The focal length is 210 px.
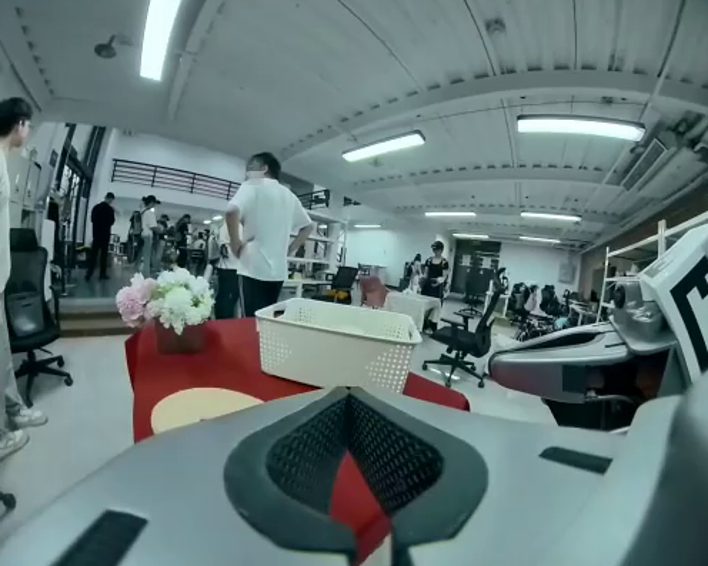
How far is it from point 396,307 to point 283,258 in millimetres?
2049

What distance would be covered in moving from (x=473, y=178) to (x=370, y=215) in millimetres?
2722

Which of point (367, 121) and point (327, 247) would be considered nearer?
point (367, 121)

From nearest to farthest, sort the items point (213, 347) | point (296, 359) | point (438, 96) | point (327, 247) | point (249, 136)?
1. point (296, 359)
2. point (213, 347)
3. point (438, 96)
4. point (249, 136)
5. point (327, 247)

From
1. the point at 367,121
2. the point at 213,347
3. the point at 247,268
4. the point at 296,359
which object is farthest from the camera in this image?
the point at 367,121

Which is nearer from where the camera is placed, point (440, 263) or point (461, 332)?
point (461, 332)

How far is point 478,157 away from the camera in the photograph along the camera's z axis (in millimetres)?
2731

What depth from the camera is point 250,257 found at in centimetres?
132.7

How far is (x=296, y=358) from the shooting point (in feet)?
1.401

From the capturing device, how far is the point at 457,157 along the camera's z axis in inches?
112.60

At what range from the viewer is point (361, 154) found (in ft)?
8.552

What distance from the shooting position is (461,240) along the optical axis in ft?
16.932

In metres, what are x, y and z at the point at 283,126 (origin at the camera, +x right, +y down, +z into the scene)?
(-0.968, -2.204, 2.536)

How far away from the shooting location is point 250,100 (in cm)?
193.8

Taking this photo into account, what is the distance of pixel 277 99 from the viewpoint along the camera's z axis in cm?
195.8

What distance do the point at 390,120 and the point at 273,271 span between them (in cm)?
212.9

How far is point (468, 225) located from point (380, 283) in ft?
10.436

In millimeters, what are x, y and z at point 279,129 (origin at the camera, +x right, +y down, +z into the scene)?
(-1054, -2219, 2603)

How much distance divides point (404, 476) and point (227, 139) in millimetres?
4155

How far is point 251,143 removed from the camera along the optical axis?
2.975 m

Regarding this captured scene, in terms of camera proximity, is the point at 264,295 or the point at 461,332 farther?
the point at 461,332

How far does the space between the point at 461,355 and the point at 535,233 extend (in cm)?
458.7

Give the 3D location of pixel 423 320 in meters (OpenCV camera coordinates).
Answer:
(0.965, 0.517, 2.923)
